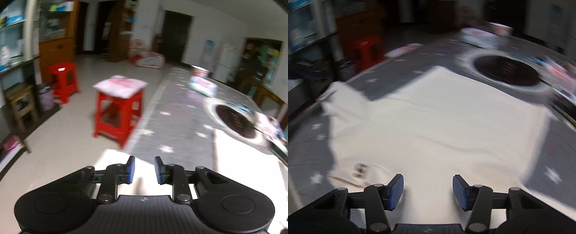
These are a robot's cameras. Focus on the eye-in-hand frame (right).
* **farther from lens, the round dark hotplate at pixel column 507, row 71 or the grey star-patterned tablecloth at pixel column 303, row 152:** the round dark hotplate
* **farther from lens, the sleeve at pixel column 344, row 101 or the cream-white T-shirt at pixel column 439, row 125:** the sleeve
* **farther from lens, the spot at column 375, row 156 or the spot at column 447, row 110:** the spot at column 447, row 110
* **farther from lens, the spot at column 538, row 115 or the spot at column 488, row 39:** the spot at column 488, row 39
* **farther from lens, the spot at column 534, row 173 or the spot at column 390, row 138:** the spot at column 390, row 138
